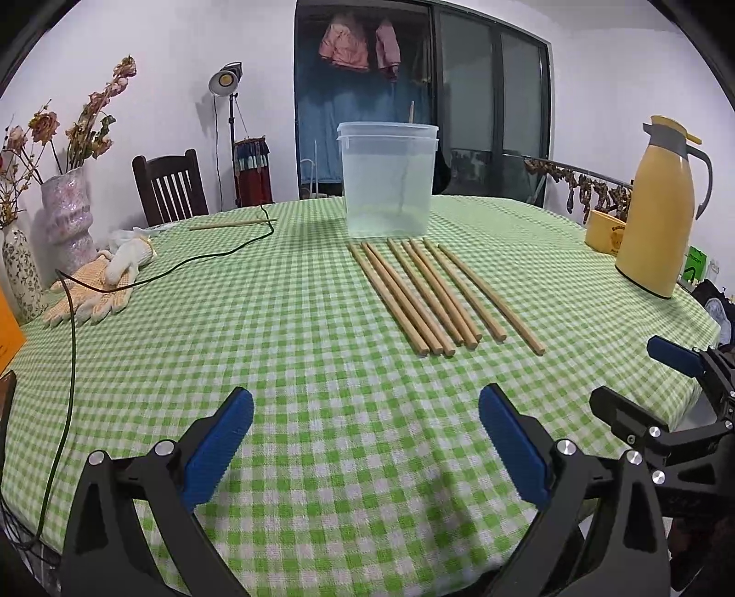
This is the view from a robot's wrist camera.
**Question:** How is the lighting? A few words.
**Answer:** Bright and fairly even

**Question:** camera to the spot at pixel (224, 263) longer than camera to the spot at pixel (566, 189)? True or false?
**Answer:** False.

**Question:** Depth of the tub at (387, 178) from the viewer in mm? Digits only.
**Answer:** 381

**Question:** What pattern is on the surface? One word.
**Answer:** Checkered

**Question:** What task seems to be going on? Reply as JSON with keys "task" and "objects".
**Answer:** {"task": "putting sticks into a container", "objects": ["wooden sticks", "clear plastic container"]}

